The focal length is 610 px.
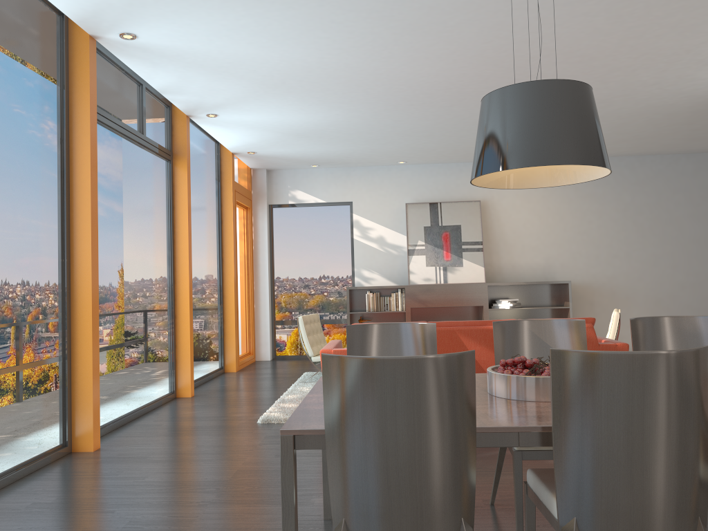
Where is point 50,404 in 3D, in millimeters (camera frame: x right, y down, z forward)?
(-2150, 1024, 4338)

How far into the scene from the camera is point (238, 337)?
889cm

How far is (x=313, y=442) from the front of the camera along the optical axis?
2.01m

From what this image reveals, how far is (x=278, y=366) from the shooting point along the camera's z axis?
9170mm

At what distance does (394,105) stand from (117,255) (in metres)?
3.30

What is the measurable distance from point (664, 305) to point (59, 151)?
898 centimetres

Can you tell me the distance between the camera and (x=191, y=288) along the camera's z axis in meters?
6.87

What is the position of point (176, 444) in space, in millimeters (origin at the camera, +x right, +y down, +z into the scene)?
(-1359, 1411, 4698)

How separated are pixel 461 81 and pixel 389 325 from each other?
350cm

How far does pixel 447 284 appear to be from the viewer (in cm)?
932

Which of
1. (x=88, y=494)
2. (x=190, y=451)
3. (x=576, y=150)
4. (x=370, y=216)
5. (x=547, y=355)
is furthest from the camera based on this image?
(x=370, y=216)

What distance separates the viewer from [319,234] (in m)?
10.2

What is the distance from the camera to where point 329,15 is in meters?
4.47

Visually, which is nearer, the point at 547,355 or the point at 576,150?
the point at 576,150

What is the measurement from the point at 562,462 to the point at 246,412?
14.4 feet

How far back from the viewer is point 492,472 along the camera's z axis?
149 inches

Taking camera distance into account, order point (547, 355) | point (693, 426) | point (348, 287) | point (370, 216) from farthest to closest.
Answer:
point (370, 216) → point (348, 287) → point (547, 355) → point (693, 426)

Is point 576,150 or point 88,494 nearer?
point 576,150

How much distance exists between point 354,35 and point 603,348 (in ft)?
10.7

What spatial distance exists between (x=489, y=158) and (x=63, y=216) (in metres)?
3.45

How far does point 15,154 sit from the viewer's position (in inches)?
159

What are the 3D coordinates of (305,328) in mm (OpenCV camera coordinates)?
(-579, 826, 7384)

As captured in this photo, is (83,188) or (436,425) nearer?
(436,425)
